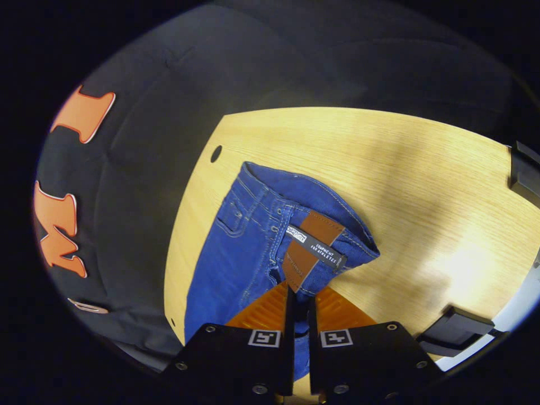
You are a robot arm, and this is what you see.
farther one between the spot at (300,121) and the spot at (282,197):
The spot at (300,121)
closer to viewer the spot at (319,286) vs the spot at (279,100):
The spot at (319,286)
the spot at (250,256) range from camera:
249 mm
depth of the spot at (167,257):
622 mm
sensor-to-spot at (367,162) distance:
174 mm
